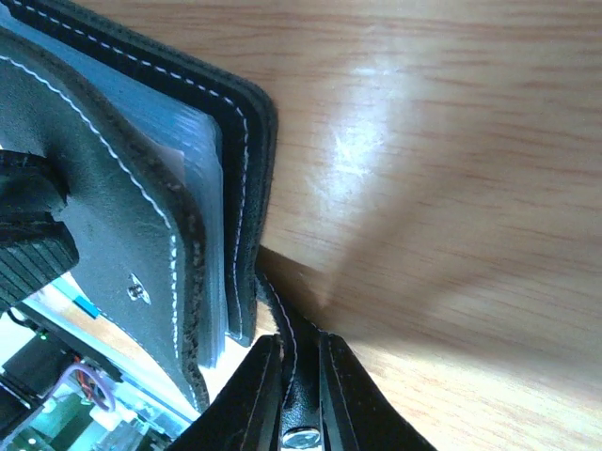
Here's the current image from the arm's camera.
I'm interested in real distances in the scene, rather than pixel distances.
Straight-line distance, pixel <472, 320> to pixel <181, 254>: 5.5 cm.
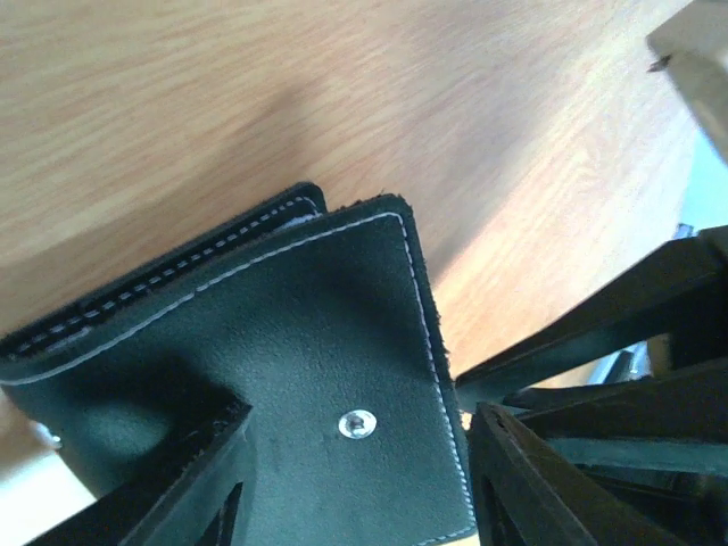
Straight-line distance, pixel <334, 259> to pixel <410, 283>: 1.9 cm.
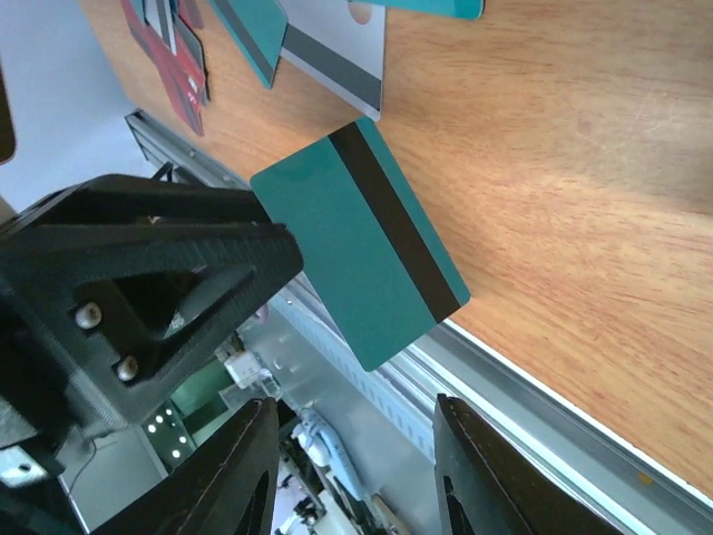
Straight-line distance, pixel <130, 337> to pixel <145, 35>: 30.1 cm.
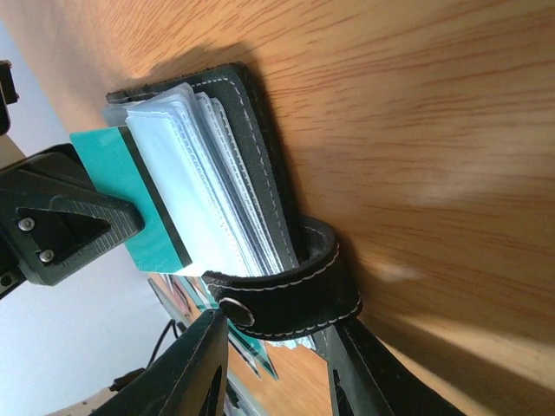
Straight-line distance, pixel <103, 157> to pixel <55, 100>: 44.4 cm.
